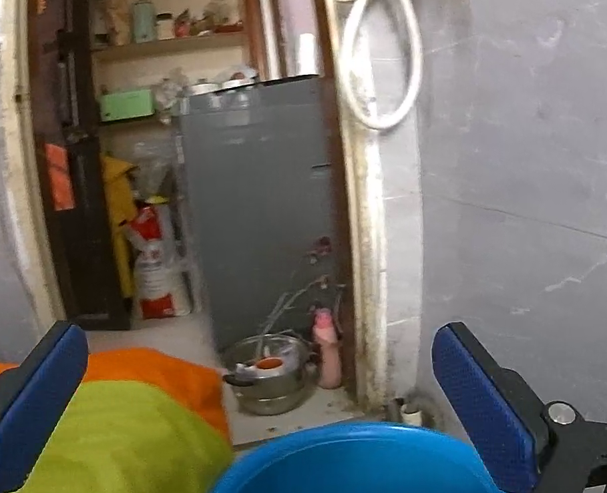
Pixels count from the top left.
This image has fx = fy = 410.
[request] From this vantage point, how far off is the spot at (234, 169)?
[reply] 1134 mm
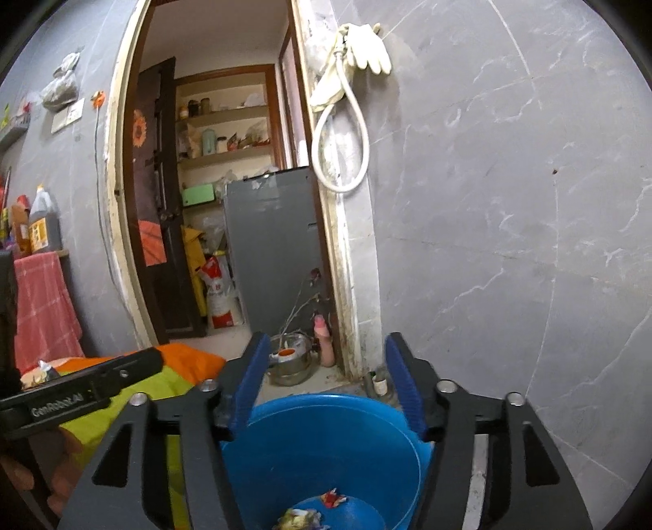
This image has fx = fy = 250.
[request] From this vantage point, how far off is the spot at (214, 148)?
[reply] 1691 mm
